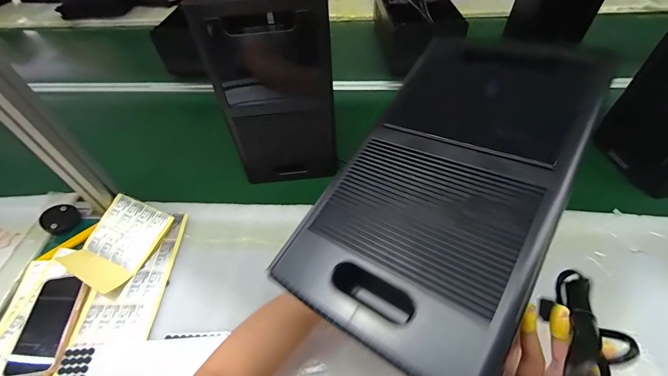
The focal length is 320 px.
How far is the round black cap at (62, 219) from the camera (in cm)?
60.9
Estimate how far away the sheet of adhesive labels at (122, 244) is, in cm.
56.1
